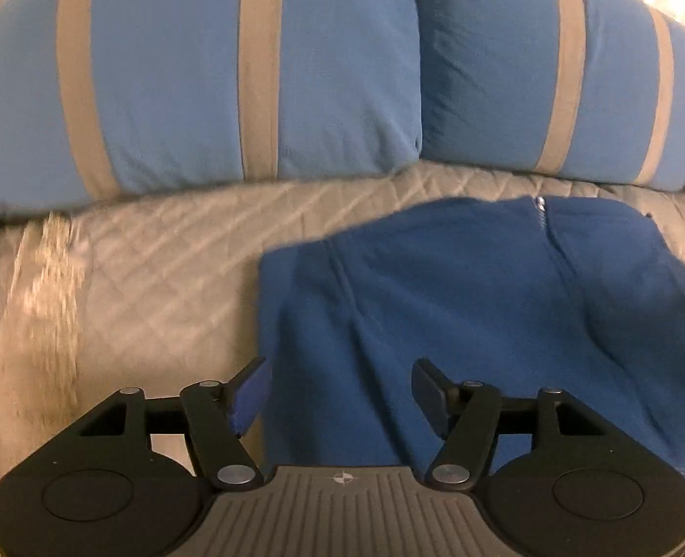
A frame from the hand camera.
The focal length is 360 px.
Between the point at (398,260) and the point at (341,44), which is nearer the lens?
point at (398,260)
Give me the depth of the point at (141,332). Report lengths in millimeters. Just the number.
299
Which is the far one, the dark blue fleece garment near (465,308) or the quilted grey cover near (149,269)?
quilted grey cover
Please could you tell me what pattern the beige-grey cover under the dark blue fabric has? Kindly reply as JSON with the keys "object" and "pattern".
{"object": "beige-grey cover", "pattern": "quilted diamonds"}
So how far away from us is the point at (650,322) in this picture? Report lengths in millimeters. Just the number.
252
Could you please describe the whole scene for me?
A dark blue piece of fabric, which looks like a garment, lies on a beige-grey quilted cover. Behind it are blue cushions with beige stripes, and some pale fringed material is at the left. The black fingers and ribbed grey body of a gripper are at the bottom of the view.
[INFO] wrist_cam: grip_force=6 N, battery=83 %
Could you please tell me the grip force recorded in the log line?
6 N
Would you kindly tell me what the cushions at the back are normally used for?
They are normally used for leaning or resting on comfortably.
